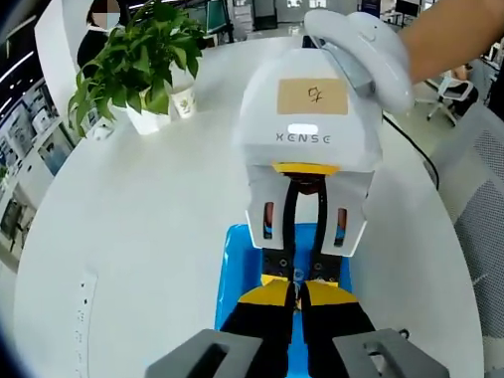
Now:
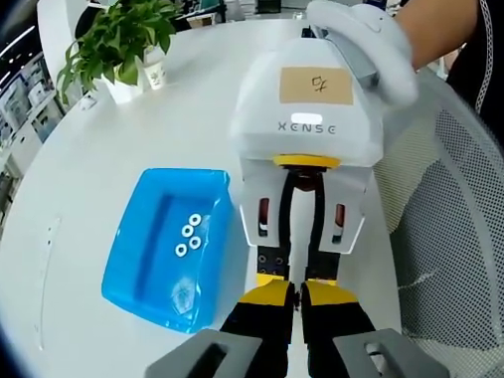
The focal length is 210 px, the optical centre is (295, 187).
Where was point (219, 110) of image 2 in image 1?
hidden
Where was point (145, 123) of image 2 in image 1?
[188, 157]
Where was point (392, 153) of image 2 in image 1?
[446, 173]
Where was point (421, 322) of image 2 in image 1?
[489, 311]
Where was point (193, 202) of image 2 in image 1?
hidden
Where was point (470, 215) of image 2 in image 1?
out of view
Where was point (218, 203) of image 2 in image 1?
hidden
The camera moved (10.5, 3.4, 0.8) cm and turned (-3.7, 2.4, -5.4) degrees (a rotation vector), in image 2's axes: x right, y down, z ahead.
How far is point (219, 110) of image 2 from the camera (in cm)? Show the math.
Match in image 1: hidden, so can't triangulate
Depth by eye ≈ 37.7 cm
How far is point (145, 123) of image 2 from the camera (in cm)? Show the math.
Match in image 1: (188, 157)
Lens distortion: too large to triangulate
Depth by eye ≈ 35.7 cm
